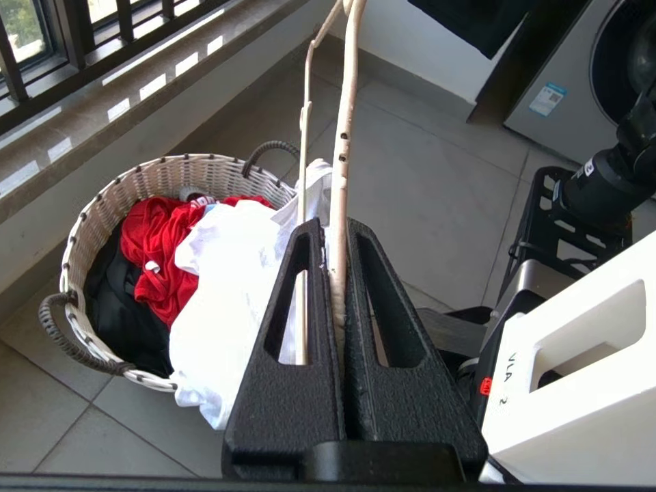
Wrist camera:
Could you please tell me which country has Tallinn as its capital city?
Estonia
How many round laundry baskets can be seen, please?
One basket
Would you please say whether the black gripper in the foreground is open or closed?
The gripper is closed, with its fingers together around a thin, pale stick-like object.
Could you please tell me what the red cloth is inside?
A round woven basket
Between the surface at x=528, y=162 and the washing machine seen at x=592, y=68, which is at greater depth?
surface at x=528, y=162
